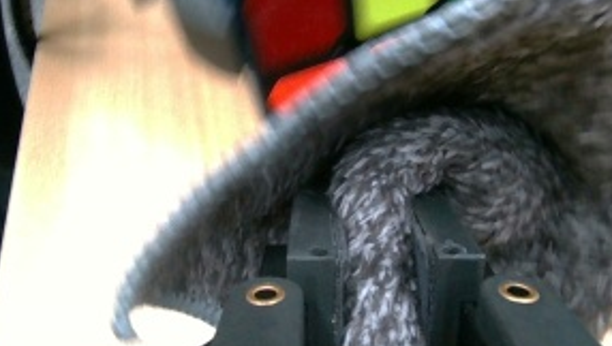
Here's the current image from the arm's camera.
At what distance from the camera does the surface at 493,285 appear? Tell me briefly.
It's roughly 0.067 m from the lens.

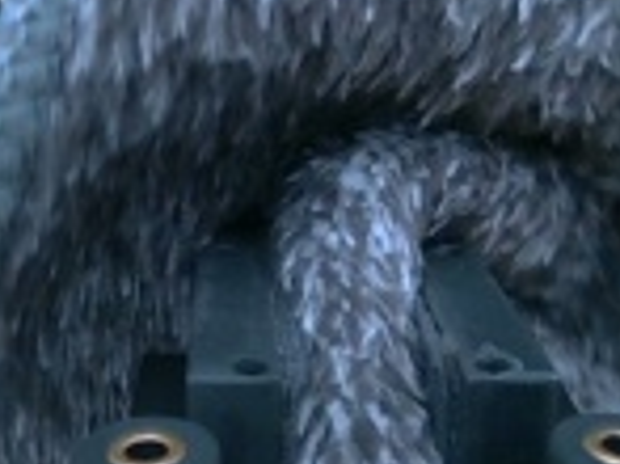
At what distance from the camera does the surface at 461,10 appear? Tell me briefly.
It's roughly 0.086 m from the lens.

